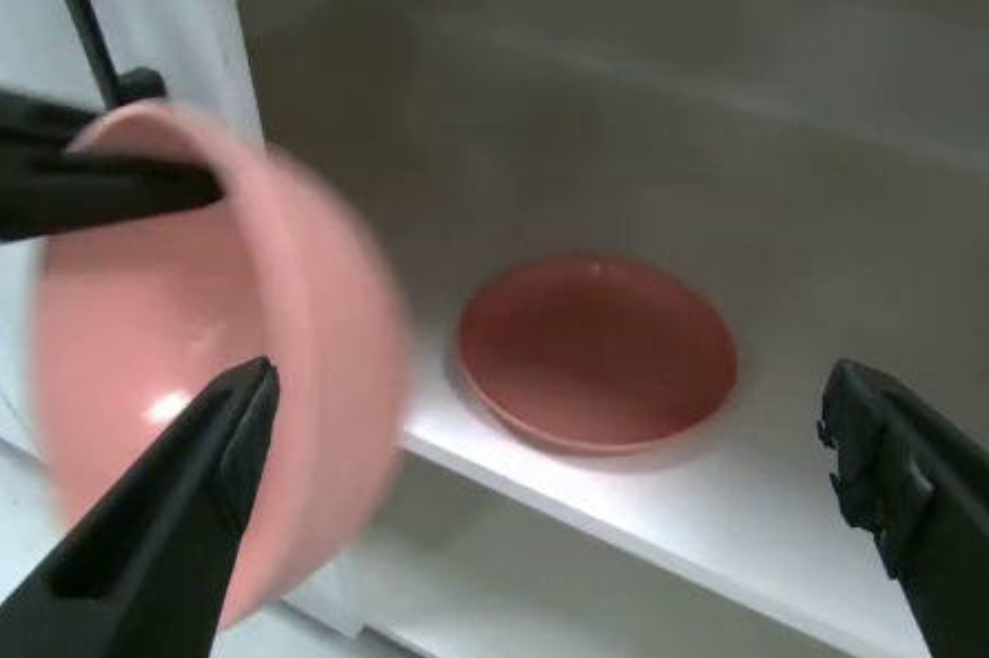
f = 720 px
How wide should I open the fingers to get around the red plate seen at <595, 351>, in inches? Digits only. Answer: 6.3
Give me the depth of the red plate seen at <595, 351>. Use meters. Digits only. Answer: 0.416
